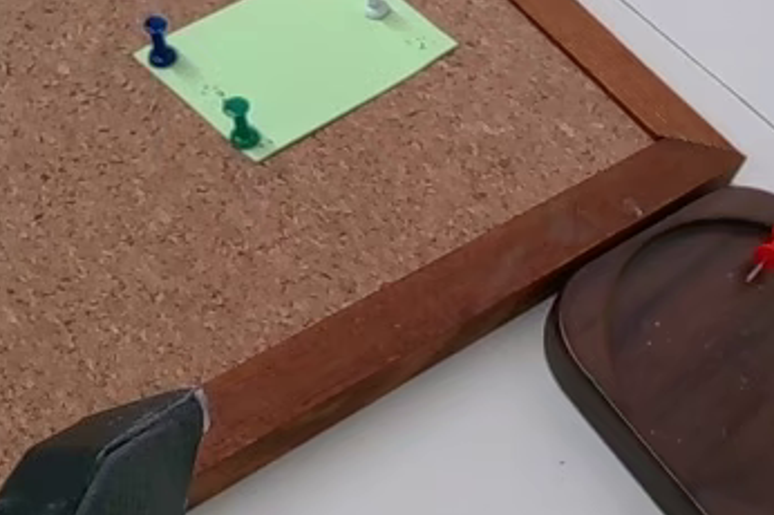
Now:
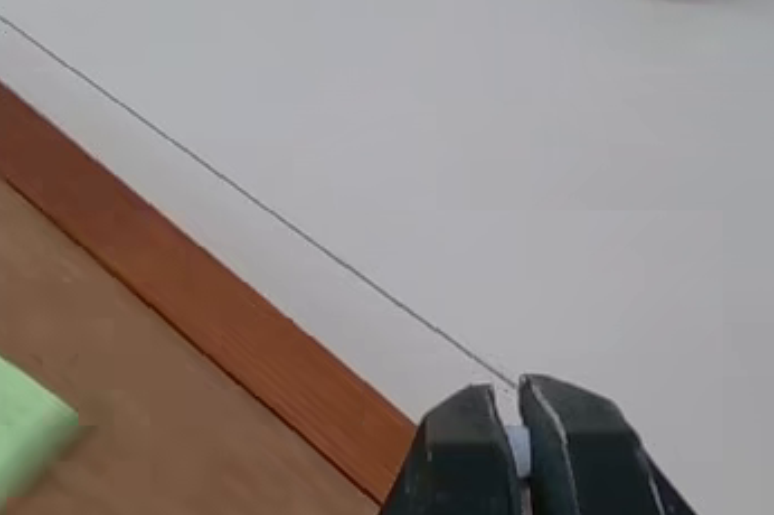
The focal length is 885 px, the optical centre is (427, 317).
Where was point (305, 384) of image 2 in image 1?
[600, 52]
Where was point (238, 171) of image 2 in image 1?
out of view
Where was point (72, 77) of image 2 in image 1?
out of view
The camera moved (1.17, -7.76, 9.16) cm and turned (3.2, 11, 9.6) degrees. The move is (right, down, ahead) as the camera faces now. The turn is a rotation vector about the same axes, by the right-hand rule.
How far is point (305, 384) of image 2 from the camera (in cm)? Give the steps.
In image 1: (600, 52)
Lens distortion: small
With the camera's turn undone = (600, 52) rotated by (-3.2, -11, -9.6) degrees = (386, 98)
Disparity in y = 98 - 384 = -286 px
Pixels from centre = 98 - 317 = -219 px
Depth = (focal length * move down - pixels from centre * move ahead) / disparity = (885 * (-7.76) - (-219) * 9.16) / (-286) = (-6867.6 - (-2006.04)) / (-286) = -4861.56 / (-286) = 17.0 cm
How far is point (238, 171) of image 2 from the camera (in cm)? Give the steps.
In image 1: out of view, so can't triangulate
Estimated depth: about 21.7 cm
